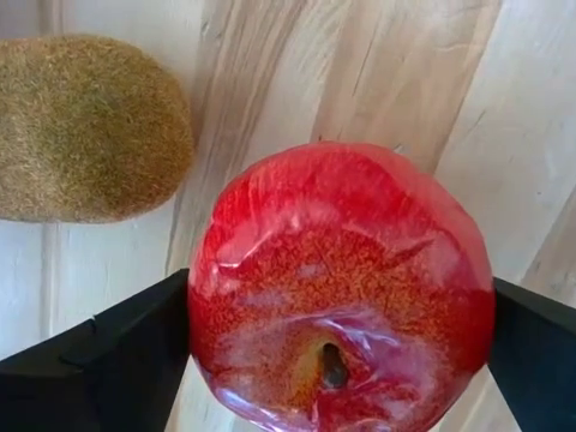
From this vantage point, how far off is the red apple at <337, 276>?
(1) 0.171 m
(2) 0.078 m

(2)

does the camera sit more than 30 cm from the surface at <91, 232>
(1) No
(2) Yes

(1)

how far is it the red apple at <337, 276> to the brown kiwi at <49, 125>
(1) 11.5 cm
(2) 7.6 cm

(2)

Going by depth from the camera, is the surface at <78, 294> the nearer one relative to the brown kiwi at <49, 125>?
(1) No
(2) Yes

(1)

